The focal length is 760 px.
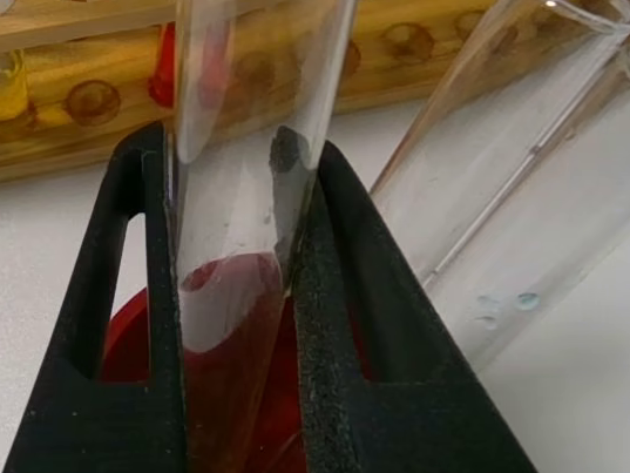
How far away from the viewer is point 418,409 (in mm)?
82

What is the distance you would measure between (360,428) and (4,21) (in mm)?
150

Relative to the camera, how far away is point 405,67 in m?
0.294

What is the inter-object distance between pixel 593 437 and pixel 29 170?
0.680ft

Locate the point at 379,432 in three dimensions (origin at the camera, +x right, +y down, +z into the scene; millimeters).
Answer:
(6, 19, 79)

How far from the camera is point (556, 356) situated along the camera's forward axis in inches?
11.07

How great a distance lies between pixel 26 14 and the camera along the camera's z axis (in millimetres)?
181

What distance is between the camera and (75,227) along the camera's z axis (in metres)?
0.256

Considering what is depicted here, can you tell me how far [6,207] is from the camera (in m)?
0.253

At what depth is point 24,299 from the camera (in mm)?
244

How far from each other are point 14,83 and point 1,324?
3.14 inches

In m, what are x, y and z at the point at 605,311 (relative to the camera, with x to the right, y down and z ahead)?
(0.098, 0.025, 0.291)

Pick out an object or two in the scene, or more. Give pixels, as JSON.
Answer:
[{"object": "cup", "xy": [119, 335]}]

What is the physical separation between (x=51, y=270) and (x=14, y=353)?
30mm

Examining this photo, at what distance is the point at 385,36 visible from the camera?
0.297m
